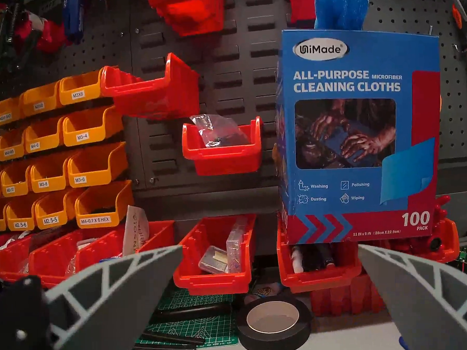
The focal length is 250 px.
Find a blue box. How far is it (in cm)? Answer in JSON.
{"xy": [359, 105], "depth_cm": 26.5}
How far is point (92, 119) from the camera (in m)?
0.45
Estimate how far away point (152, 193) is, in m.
0.51
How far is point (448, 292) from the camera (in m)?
0.07
